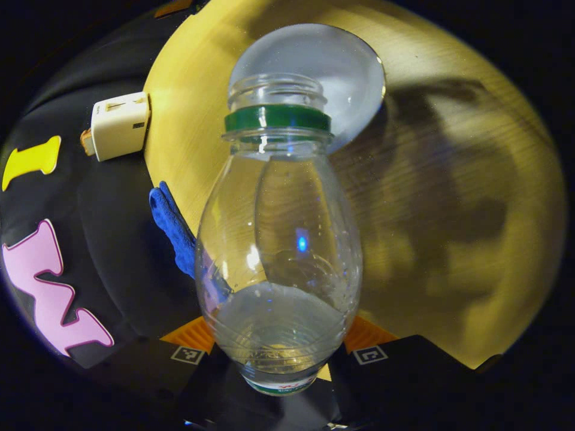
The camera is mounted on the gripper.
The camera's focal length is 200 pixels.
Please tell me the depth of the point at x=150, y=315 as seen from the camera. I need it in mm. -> 296mm.
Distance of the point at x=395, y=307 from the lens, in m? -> The point at x=395, y=307 sits about 0.148m away.
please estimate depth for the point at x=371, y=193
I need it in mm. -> The depth is 128mm.
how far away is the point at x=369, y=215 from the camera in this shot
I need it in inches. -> 5.4in, roughly.
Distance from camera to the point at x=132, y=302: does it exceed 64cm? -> Nope
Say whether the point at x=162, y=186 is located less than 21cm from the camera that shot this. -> Nope
